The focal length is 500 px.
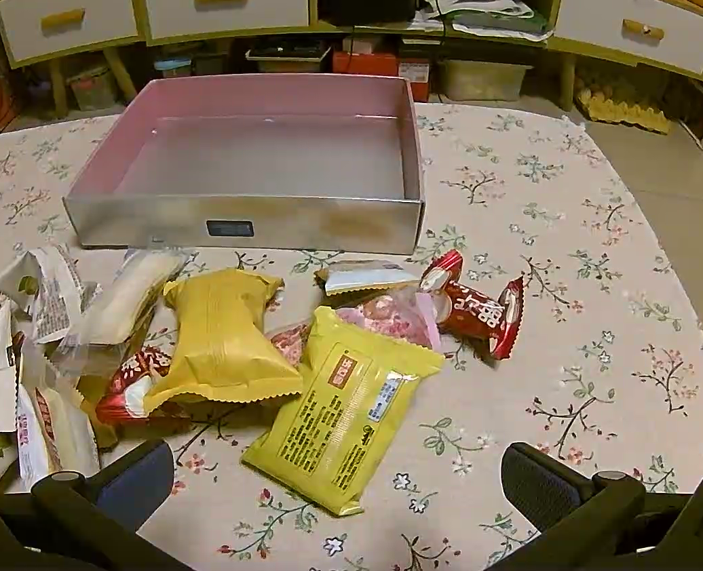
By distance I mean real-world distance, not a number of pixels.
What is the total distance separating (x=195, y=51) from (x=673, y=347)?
1.103 meters

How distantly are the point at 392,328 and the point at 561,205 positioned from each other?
0.738 feet

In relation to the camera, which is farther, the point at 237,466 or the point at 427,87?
the point at 427,87

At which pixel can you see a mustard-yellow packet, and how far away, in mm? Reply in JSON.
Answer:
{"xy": [222, 342], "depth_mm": 220}

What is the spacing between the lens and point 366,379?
0.218m

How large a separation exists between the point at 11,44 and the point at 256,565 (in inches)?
50.95

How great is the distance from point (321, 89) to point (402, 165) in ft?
0.376

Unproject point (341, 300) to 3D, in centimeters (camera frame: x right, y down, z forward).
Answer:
(-0.5, 0.8, 27.8)

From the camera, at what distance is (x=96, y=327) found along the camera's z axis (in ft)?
0.839

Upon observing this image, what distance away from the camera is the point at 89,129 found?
47.1cm

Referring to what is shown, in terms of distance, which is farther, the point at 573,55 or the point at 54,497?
the point at 573,55

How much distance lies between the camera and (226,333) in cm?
22.3

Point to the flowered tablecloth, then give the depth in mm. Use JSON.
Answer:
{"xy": [579, 362], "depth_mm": 282}

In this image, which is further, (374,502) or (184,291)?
(184,291)

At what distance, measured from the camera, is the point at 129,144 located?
0.405m

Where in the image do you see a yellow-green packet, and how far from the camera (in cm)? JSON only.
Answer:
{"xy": [348, 416], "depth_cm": 21.4}

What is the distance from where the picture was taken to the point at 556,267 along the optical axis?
0.337 meters

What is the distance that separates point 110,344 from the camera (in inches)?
9.99

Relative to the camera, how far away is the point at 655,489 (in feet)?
0.730

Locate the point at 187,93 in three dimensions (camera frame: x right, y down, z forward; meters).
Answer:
(-0.157, -0.188, 0.447)
